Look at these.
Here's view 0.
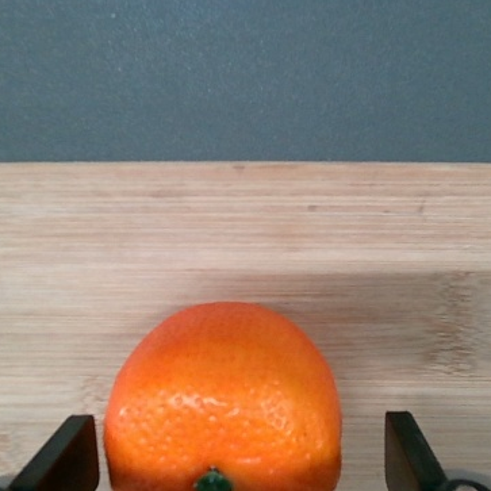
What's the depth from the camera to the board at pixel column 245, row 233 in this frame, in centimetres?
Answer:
17.4 centimeters.
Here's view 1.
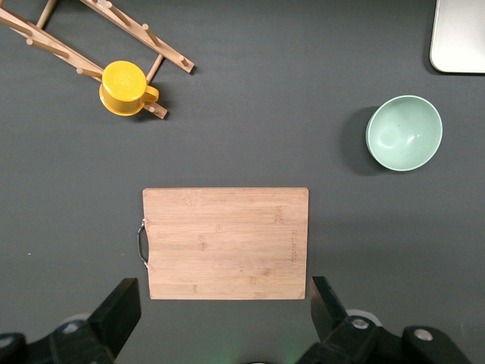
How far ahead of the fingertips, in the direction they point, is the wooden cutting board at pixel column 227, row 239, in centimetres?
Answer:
43.4 centimeters.
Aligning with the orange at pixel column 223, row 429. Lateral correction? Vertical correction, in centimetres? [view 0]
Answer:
Left: 0.2 centimeters; up: 2.5 centimeters.
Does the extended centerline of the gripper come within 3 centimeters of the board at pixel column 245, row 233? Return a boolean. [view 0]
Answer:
False
